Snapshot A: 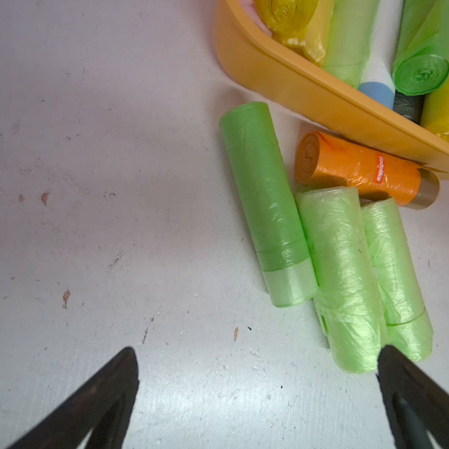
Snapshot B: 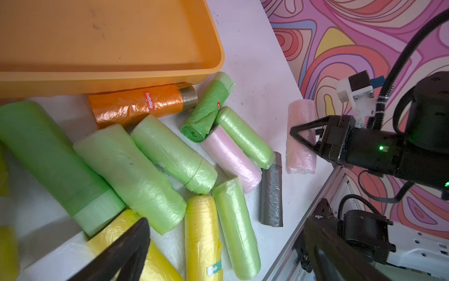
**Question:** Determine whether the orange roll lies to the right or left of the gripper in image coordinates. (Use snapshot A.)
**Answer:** Right

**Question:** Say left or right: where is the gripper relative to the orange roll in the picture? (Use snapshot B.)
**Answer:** Right

